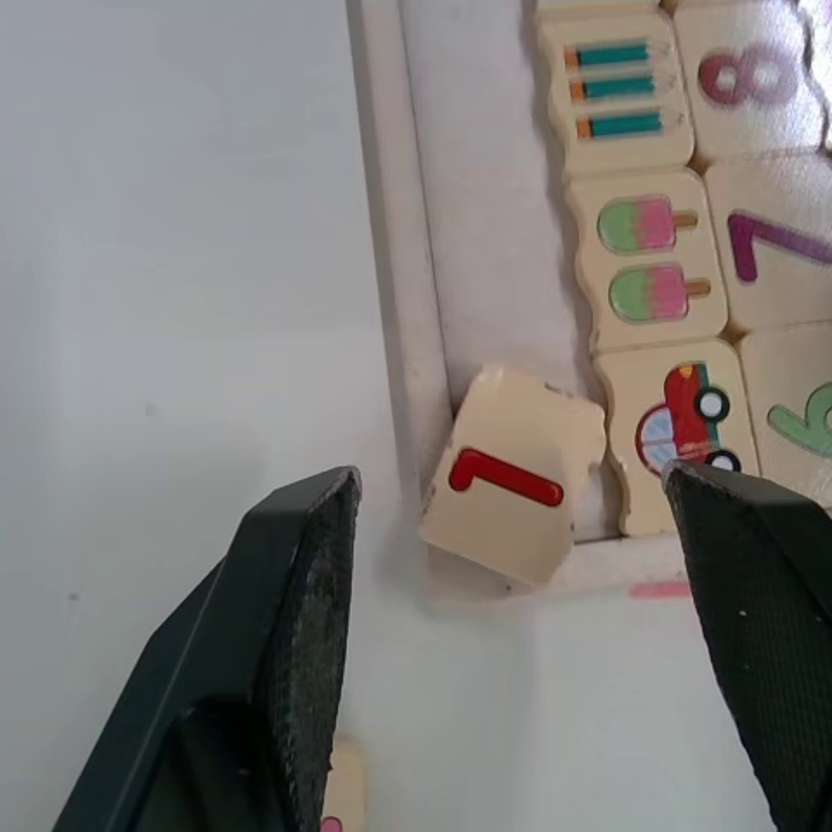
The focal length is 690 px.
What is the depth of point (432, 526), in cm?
12.5
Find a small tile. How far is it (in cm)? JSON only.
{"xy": [676, 397], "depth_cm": 13.4}
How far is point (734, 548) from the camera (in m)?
0.080
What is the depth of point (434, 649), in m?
0.129
